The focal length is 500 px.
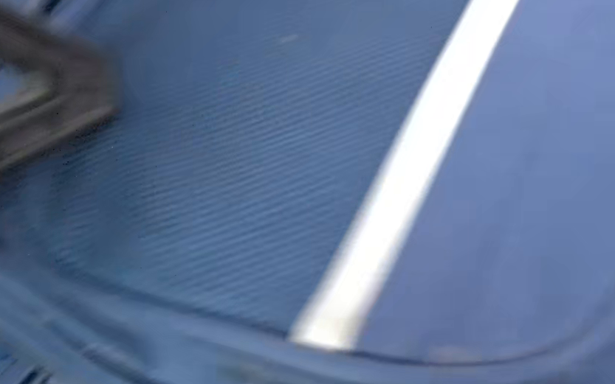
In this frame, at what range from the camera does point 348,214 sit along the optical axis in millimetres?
109

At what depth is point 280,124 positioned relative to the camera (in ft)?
0.40

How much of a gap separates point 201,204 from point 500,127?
0.226 feet

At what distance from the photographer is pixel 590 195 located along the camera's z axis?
10.0 cm

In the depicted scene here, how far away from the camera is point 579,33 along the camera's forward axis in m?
0.12

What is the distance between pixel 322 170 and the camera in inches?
4.50

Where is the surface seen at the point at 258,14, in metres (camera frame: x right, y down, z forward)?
(-0.011, -0.042, 0.141)

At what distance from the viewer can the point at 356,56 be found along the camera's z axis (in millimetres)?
127

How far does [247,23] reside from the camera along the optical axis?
13.9 centimetres

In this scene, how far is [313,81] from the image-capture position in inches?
4.94

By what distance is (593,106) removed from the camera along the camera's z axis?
0.11 m

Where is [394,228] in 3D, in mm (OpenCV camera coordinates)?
(19, 7, 105)

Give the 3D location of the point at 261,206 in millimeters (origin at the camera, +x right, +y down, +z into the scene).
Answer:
(-9, 4, 113)
